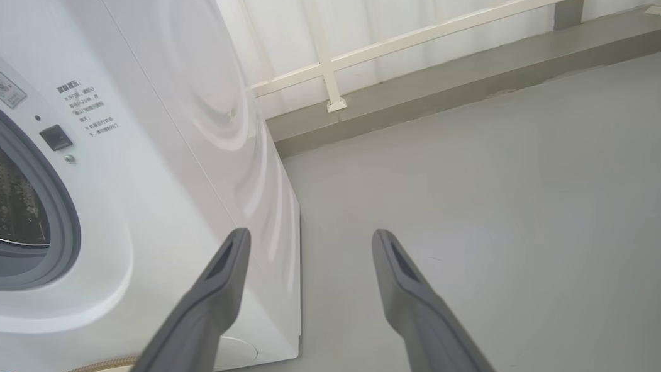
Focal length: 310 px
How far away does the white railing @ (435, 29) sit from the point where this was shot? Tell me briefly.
Approximately 44.4 inches.

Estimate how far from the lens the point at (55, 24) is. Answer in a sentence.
I'd say 8.4 inches.

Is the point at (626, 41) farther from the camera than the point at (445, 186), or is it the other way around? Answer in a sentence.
That's the point at (626, 41).

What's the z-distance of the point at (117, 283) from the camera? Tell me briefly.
14.8 inches, roughly.

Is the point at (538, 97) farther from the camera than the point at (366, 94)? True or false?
False.

